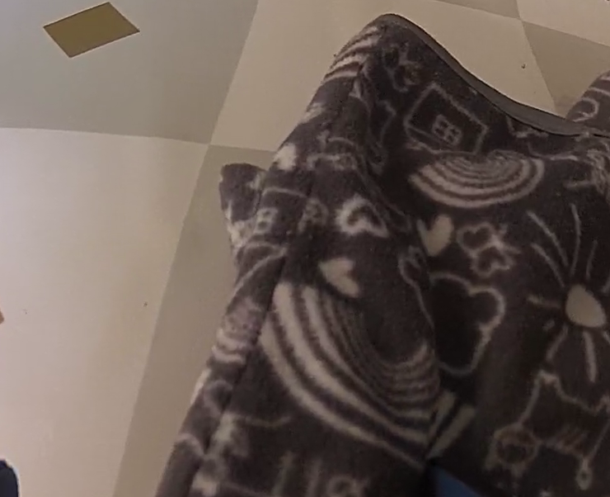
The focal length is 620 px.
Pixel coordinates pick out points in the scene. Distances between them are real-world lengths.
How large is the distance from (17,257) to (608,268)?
8.15 inches

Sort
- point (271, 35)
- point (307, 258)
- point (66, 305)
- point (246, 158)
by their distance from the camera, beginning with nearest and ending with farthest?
point (307, 258), point (66, 305), point (246, 158), point (271, 35)

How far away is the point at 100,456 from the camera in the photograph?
0.173 meters

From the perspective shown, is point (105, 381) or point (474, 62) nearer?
point (105, 381)

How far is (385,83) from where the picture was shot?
7.45 inches

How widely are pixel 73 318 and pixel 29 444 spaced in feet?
0.154

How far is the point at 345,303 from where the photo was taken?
0.478 feet

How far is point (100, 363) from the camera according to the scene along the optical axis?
0.191 meters

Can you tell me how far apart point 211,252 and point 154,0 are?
0.642ft

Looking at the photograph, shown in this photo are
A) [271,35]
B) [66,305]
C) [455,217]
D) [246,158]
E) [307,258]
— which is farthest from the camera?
[271,35]

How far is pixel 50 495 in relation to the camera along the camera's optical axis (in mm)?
165

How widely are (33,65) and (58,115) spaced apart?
50mm

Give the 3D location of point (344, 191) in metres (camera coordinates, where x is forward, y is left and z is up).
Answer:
(0.160, -0.011, 0.015)

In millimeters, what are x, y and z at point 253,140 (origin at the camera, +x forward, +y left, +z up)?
(257, 21, 46)

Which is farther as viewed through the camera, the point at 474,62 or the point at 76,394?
the point at 474,62

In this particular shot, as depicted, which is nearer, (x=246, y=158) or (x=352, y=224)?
(x=352, y=224)

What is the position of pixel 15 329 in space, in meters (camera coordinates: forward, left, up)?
(0.197, 0.101, -0.027)

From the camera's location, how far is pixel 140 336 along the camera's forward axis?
0.197 m

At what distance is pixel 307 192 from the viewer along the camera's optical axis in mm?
160

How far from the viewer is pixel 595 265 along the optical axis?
0.176 m

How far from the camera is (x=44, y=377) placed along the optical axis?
0.187 m
